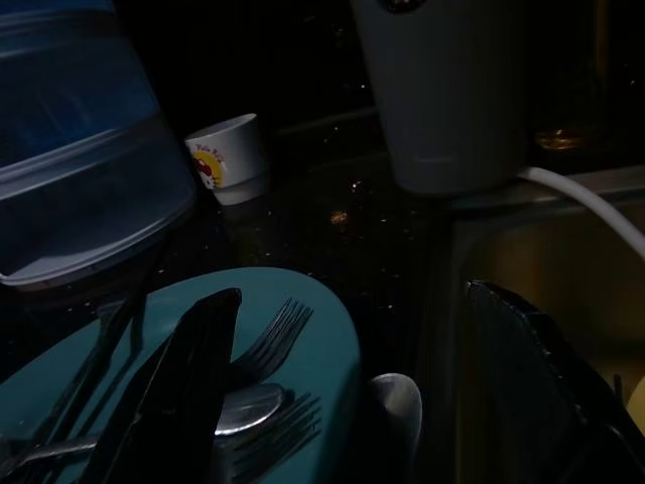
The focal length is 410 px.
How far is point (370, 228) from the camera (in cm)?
31.2
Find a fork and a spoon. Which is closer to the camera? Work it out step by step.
Fork: at (267, 353), depth: about 19.6 cm
Spoon: at (247, 407), depth: about 16.3 cm
Depths: 16.3 < 19.6
Closer to the camera: spoon
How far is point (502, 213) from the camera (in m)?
0.332
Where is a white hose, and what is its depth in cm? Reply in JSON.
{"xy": [560, 184], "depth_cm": 31.1}
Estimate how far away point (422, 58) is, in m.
0.276
